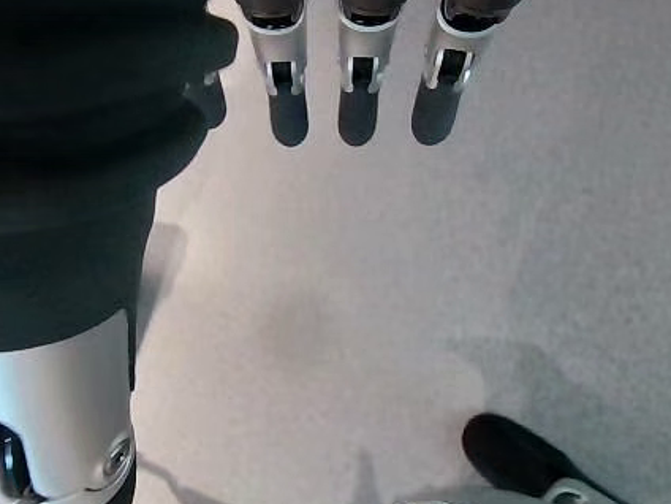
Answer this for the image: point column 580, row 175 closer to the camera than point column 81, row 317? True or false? False.
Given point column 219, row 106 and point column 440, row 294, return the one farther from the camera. Point column 440, row 294.
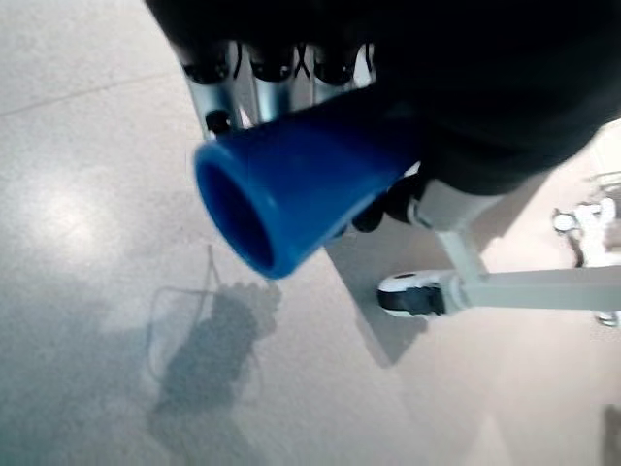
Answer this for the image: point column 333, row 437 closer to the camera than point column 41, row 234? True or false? False.
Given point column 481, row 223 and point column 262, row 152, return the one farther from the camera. Point column 481, row 223.
